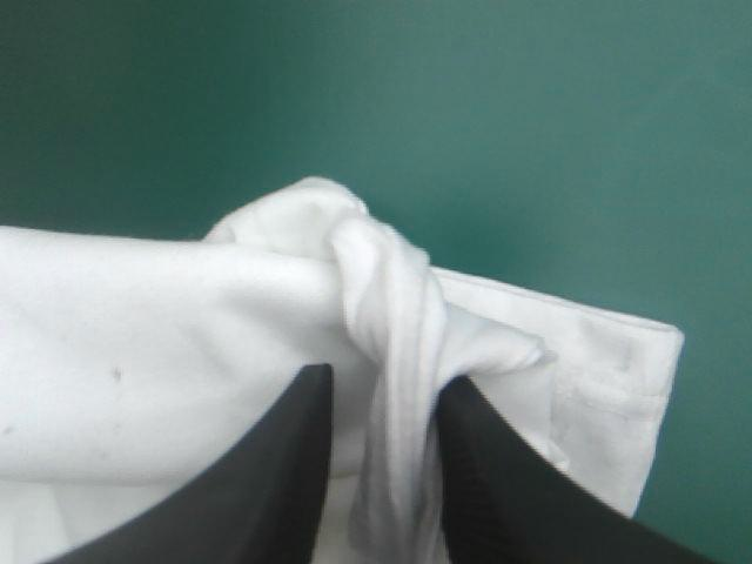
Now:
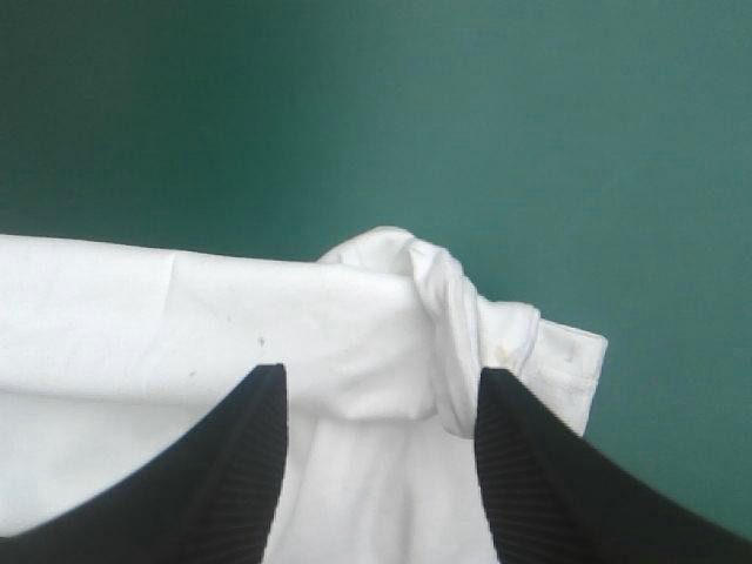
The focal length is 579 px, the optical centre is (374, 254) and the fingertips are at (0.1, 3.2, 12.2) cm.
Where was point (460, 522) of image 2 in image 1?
out of view
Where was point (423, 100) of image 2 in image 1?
out of view
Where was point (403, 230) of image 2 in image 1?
[340, 189]
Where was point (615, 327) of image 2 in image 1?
[693, 318]
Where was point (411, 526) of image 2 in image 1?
out of view
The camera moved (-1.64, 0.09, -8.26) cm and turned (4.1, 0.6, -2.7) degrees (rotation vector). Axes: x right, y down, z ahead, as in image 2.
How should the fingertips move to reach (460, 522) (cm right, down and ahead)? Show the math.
Match in image 1: out of view, so can't triangulate
Estimated depth ~ 22.5 cm
Right of the camera = (x - centre x) * depth / focal length = (460 - 374) * 22.5 / 579 = 3.3 cm
Down from the camera = (y - centre y) * depth / focal length = (522 - 254) * 22.5 / 579 = 10.4 cm
From the fingertips = (right, down, depth) - fingertips = (3.3, 10.4, 22.5) - (0.1, 3.2, 12.2) = (3.2, 7.2, 10.3) cm
If I closed now, would that point be between the fingertips? no
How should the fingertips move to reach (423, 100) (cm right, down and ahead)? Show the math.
Match in image 1: out of view, so can't triangulate
Estimated depth ~ 24.5 cm
Right of the camera = (x - centre x) * depth / focal length = (423 - 374) * 24.5 / 579 = 2.1 cm
Down from the camera = (y - centre y) * depth / focal length = (100 - 254) * 24.5 / 579 = -6.5 cm
From the fingertips = (right, down, depth) - fingertips = (2.1, -6.5, 24.5) - (0.1, 3.2, 12.2) = (2.0, -9.7, 12.3) cm
If I closed now, would that point be between the fingertips? no
